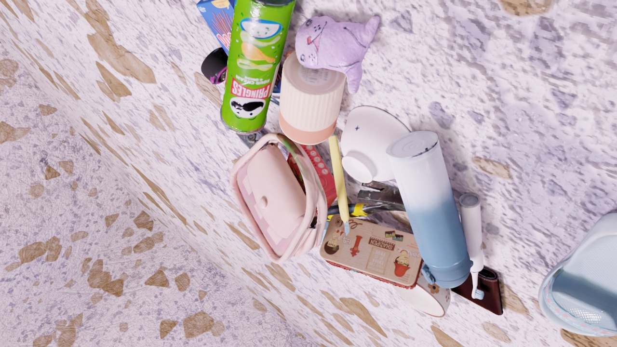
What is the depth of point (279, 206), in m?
0.670
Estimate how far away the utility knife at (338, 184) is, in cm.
68.4
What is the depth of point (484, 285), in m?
0.727
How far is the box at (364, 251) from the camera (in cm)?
77.2
